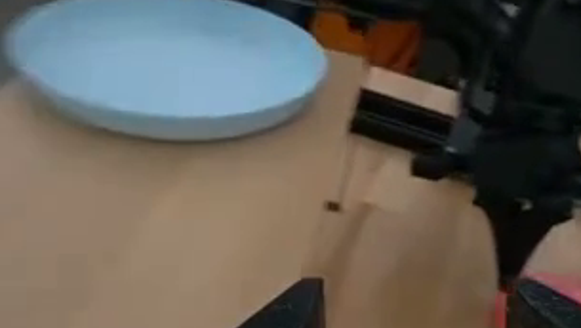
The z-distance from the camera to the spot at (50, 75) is 36 centimetres.
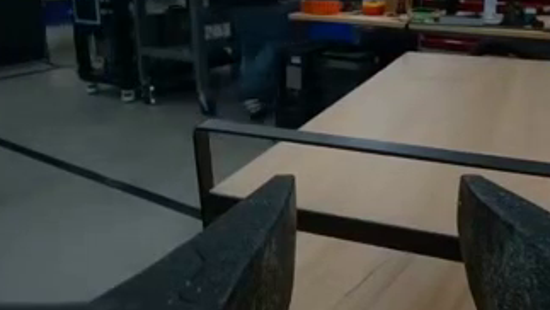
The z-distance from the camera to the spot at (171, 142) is 346 centimetres.
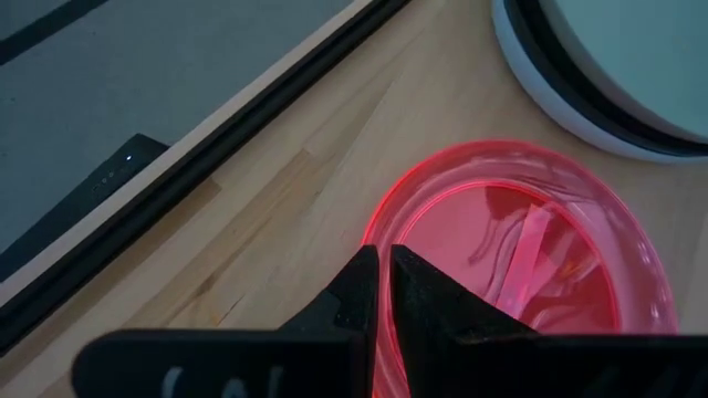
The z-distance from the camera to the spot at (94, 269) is 26 centimetres.
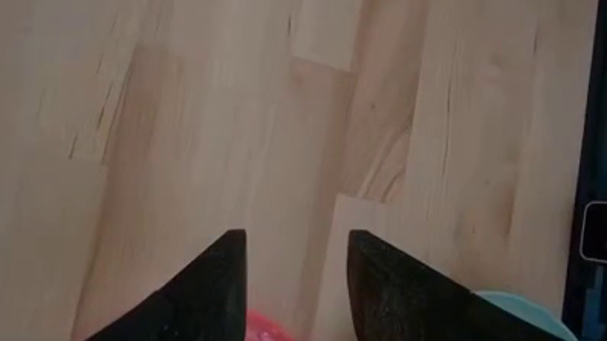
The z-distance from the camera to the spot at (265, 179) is 30 centimetres.
